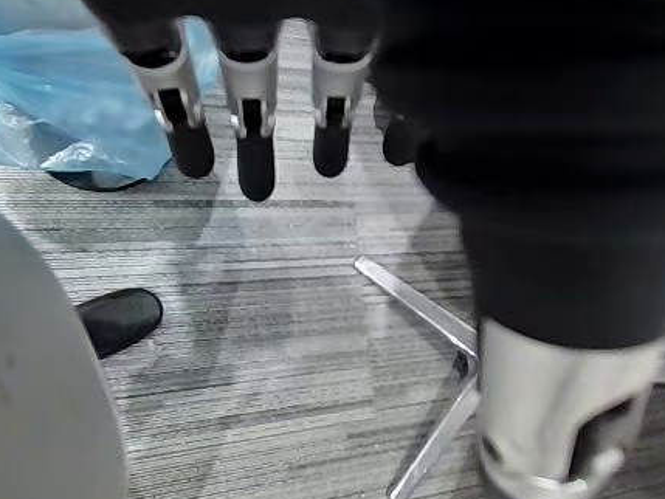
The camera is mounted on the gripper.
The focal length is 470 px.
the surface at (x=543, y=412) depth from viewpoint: 66 mm
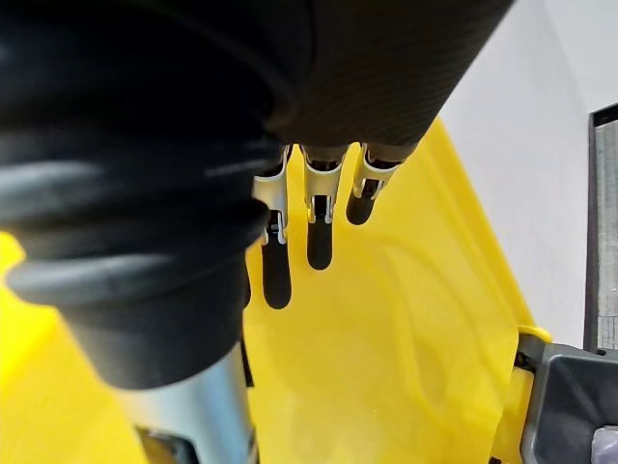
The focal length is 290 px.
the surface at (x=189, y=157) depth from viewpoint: 45 mm
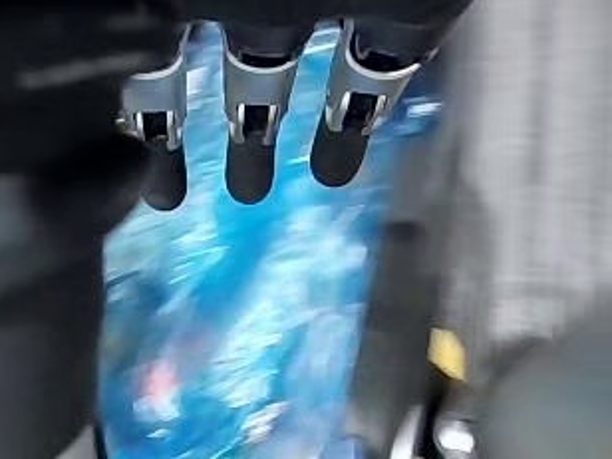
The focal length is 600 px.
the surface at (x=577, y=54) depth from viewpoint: 601 mm
